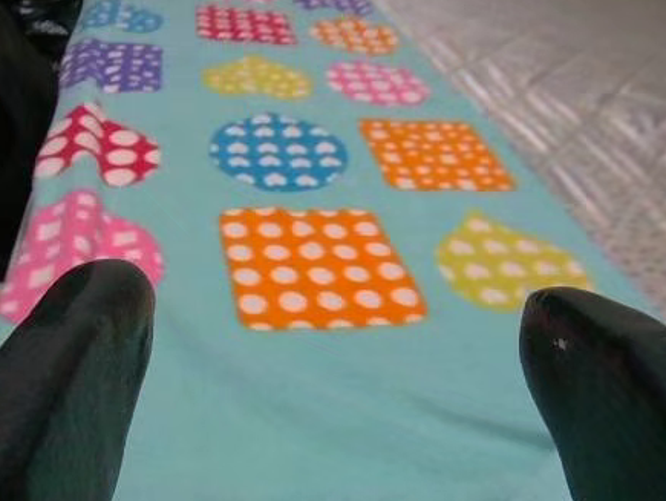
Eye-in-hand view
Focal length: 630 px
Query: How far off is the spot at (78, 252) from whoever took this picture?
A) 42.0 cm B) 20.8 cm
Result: A) 42.0 cm
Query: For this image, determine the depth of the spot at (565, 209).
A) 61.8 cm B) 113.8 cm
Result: A) 61.8 cm
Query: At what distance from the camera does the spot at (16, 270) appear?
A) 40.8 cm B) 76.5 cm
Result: A) 40.8 cm
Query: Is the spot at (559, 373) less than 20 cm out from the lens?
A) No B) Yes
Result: B) Yes
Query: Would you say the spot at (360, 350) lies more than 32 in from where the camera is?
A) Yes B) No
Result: B) No
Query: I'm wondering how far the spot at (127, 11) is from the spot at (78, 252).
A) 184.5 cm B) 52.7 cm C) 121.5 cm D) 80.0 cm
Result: B) 52.7 cm
